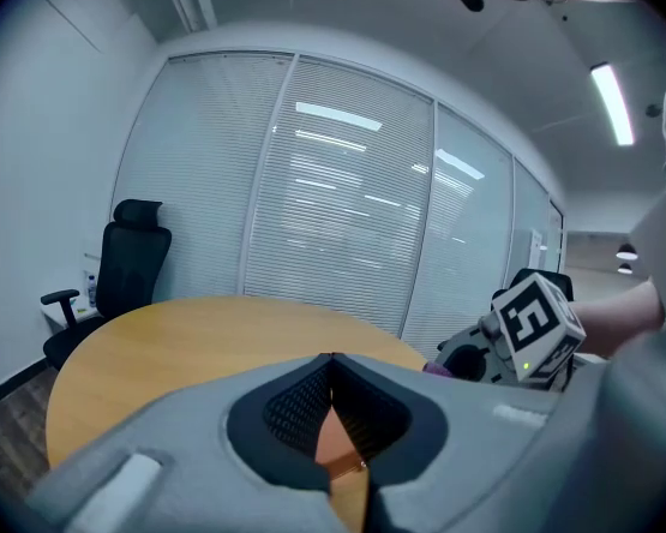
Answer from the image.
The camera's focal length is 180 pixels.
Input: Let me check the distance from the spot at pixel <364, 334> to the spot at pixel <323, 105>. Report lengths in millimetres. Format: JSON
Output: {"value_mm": 1377}
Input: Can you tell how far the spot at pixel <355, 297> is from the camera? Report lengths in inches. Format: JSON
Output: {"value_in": 45.5}
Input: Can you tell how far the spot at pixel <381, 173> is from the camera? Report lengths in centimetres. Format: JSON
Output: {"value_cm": 108.4}
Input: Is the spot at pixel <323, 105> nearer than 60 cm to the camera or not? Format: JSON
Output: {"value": false}
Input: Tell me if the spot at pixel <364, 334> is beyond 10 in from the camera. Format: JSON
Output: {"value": true}
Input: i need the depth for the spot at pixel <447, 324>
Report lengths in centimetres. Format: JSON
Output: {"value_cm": 133.1}
